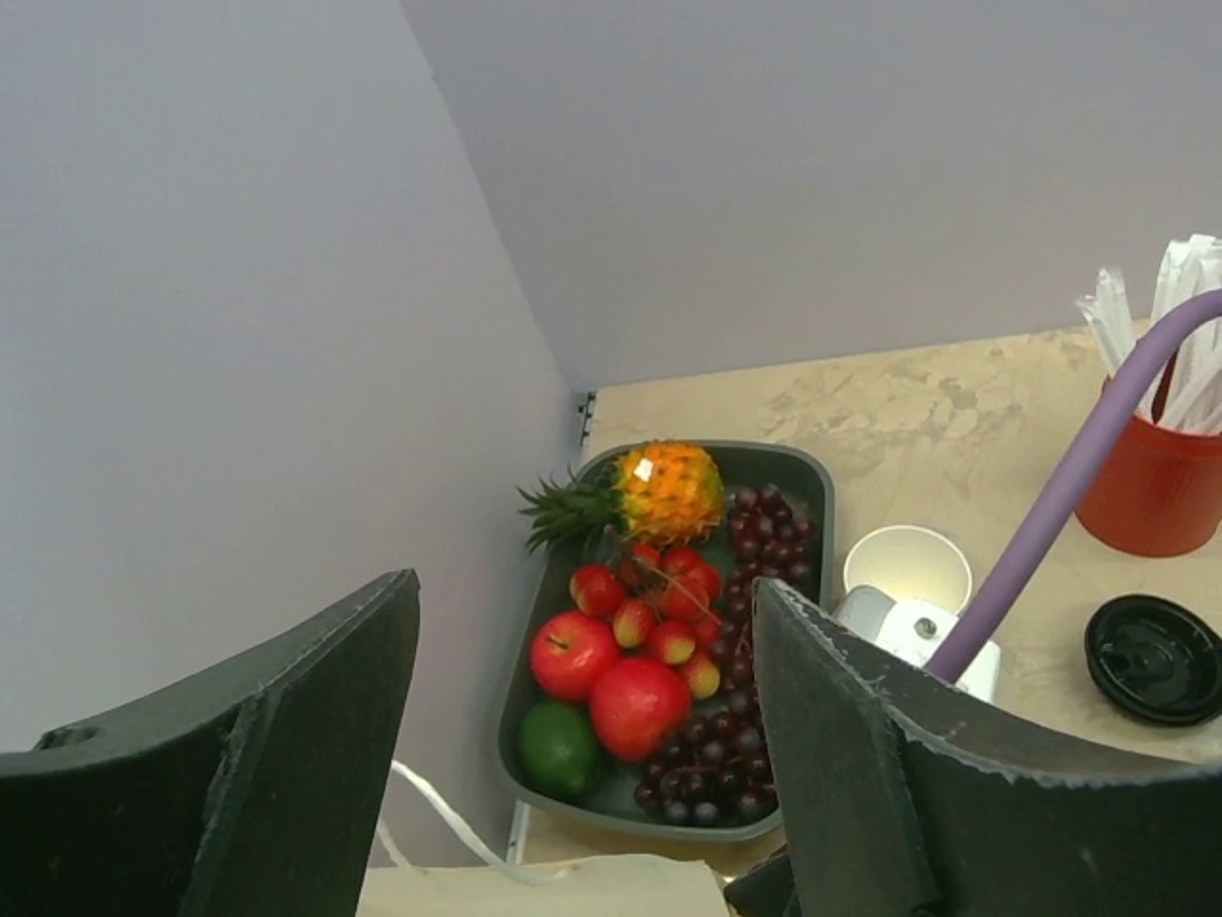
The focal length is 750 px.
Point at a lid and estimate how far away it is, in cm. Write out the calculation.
Location: (1152, 654)
Edges: (1153, 597), (1153, 721)
Apparent size = 721 - 597 = 124 px
True size ≈ 8.9 cm
Depth = focal length * true size / apparent size = 750 * 8.9 / 124 = 53.8 cm
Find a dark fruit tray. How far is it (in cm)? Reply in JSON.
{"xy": [749, 463], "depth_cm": 71.7}
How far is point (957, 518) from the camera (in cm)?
67.0
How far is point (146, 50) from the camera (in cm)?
37.4
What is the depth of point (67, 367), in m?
0.321
